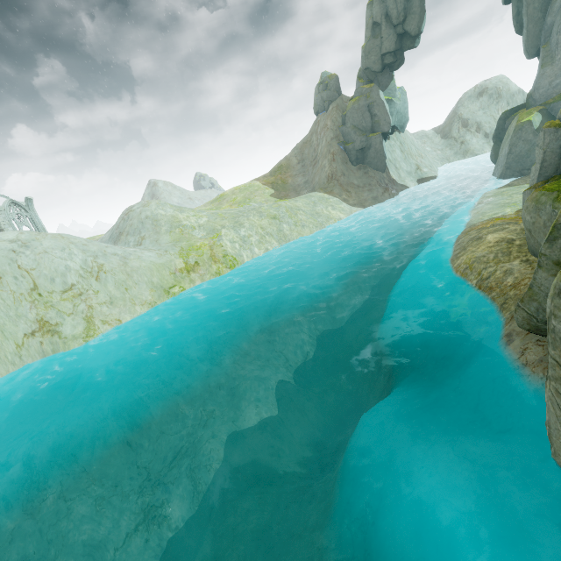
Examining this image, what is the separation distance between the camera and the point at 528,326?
749 centimetres

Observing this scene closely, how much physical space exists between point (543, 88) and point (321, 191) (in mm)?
23358

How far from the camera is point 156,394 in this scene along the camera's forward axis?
17.2 meters

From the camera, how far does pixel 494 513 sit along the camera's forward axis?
5953mm

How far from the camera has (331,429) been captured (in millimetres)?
18719

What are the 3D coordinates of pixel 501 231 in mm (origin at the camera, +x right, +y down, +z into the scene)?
(11275, -2478, 14289)

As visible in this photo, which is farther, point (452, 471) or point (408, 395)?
point (408, 395)

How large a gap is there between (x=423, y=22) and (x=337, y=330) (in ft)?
132

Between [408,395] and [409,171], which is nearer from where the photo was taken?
[408,395]

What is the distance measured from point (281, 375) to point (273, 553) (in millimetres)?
9405

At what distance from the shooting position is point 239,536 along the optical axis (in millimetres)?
12117

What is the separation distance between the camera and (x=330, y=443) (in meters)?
17.7

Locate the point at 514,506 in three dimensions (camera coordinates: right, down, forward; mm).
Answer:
(4951, 4784, 5945)

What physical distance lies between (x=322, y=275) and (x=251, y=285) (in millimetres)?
6575

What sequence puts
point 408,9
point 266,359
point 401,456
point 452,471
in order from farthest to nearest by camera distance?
point 408,9, point 266,359, point 401,456, point 452,471

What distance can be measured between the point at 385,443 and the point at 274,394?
989 cm

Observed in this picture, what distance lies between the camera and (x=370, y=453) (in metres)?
9.39

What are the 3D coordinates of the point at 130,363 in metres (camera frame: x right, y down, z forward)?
(-9.90, 5.45, 18.47)

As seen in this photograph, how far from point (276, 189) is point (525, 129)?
28889mm

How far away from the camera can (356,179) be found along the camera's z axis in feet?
128

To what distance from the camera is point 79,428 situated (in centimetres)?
1538

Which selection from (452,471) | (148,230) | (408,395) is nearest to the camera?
(452,471)

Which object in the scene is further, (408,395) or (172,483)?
(172,483)
